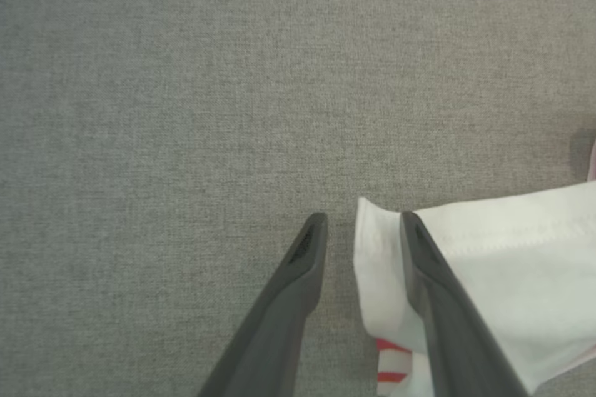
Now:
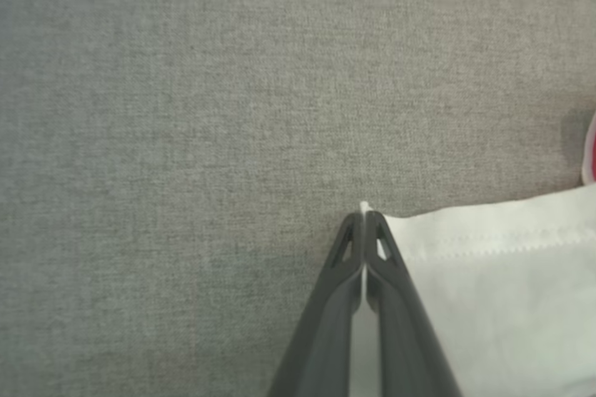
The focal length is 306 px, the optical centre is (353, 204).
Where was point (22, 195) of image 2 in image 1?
[137, 192]
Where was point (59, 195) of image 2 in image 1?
[166, 192]
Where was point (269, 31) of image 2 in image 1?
[327, 64]
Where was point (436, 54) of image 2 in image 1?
[463, 81]
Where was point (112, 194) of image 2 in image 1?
[207, 193]
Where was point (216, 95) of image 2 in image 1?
[286, 116]
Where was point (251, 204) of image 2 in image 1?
[313, 202]
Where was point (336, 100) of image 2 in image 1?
[380, 120]
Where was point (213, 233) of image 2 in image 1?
[284, 225]
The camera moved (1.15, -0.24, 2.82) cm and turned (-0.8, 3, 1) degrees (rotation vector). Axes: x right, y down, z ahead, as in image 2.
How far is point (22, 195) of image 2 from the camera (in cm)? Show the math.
Match in image 1: (137, 192)
Lens distortion: too large to triangulate
Estimated depth: about 9.9 cm
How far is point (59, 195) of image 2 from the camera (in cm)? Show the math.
Match in image 1: (166, 192)
Lens distortion: too large to triangulate
Estimated depth: about 10.1 cm
